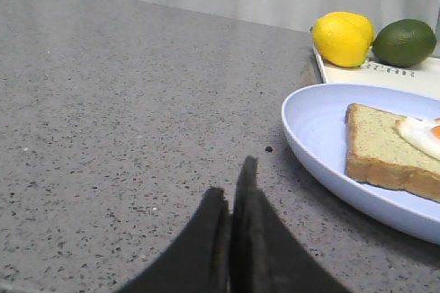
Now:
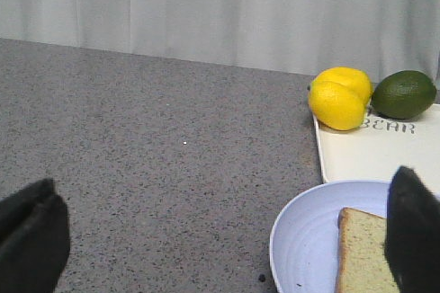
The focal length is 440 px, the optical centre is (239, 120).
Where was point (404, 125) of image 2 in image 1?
[404, 71]
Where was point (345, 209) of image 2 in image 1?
[353, 104]
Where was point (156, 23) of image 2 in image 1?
out of view
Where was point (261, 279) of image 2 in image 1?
[268, 150]
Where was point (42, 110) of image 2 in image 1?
[41, 23]
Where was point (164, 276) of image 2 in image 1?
[169, 138]
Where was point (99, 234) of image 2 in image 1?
[101, 104]
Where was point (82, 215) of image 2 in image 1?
[83, 91]
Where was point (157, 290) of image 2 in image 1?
[163, 146]
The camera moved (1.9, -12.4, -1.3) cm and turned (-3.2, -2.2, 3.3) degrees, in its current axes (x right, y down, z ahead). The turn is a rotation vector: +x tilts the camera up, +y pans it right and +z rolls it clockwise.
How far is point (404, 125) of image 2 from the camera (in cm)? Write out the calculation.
In image 1: (404, 71)
Lens distortion: small
Without the rotation = (404, 71) rotated by (3.2, 2.2, -3.3) degrees = (421, 35)
Shift in y = 35 - 125 = -90 px
Pixels from centre = 35 - 120 = -85 px
Depth = (focal length * move down - pixels from centre * move ahead) / shift = (440 * (-12.4) - (-85) * (-1.3)) / (-90) = (-5456 - 110.5) / (-90) = -5566.5 / (-90) = 61.9 cm
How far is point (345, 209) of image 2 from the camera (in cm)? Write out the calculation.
In image 1: (353, 104)
Lens distortion: small
Without the rotation = (353, 104) rotated by (3.2, 2.2, -3.3) degrees = (370, 72)
Shift in y = 72 - 209 = -137 px
Pixels from centre = 72 - 120 = -48 px
Depth = (focal length * move down - pixels from centre * move ahead) / shift = (440 * (-12.4) - (-48) * (-1.3)) / (-137) = (-5456 - 62.4) / (-137) = -5518.4 / (-137) = 40.3 cm
